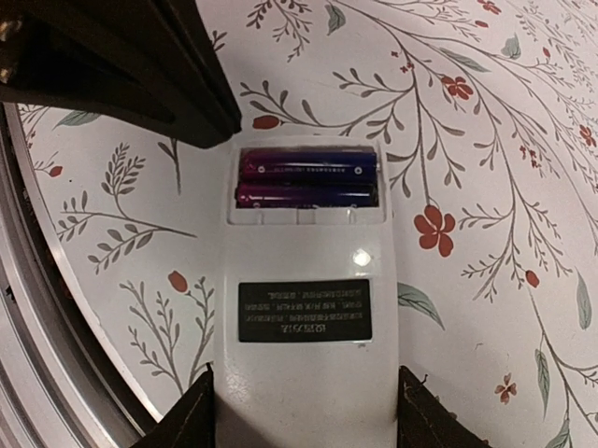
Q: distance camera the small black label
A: Around 86mm.
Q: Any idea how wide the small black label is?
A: Around 16mm.
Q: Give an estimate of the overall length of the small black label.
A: Around 37mm.
